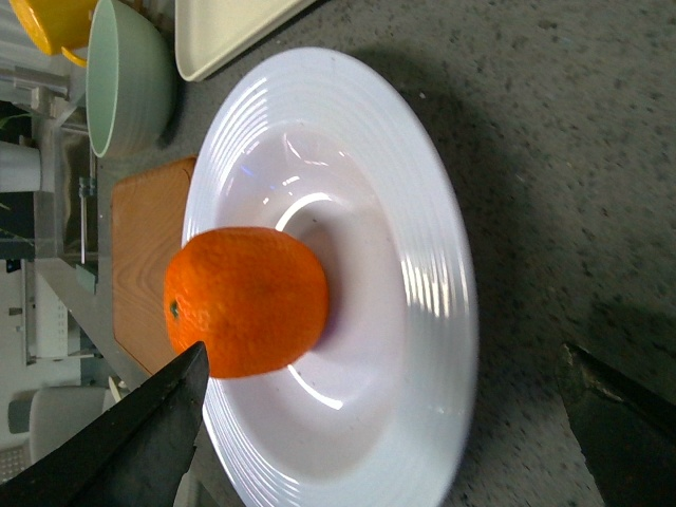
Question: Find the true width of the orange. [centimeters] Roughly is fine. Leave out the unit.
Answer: 7

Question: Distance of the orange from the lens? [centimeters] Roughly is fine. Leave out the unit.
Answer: 17

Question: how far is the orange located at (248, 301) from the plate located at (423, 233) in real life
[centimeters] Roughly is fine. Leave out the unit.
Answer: 8

